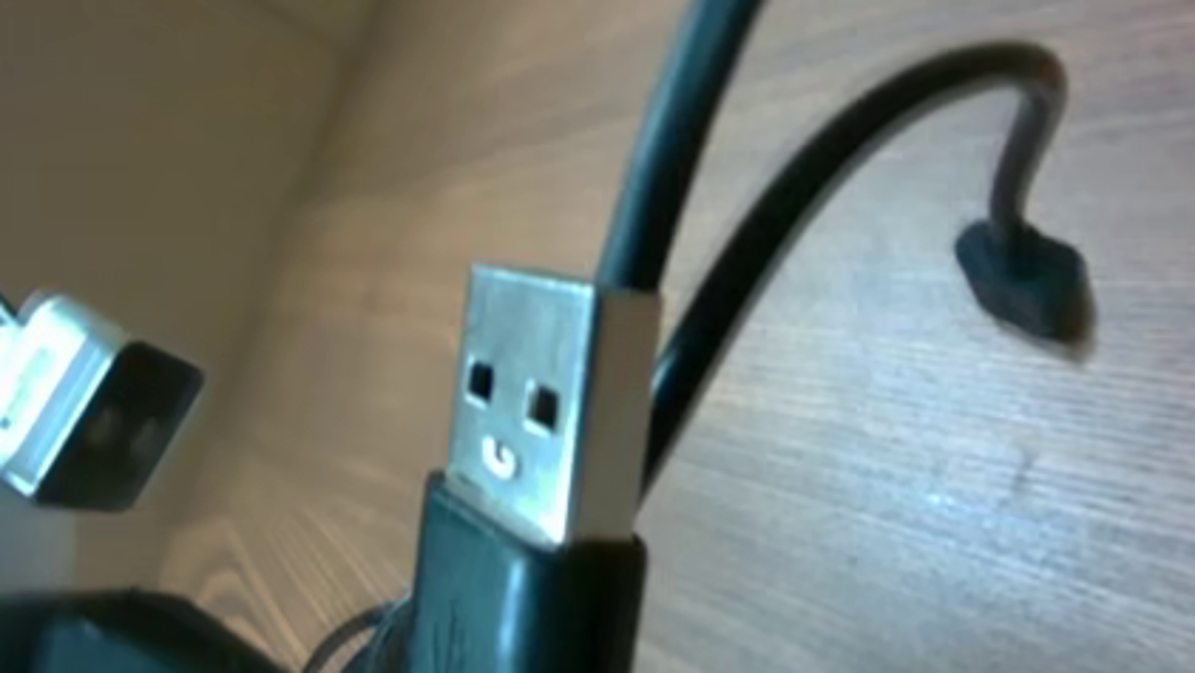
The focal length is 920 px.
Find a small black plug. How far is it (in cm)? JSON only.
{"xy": [1026, 274], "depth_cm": 25.4}
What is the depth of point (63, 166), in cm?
77.8
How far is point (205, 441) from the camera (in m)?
0.845
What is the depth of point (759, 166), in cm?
36.4
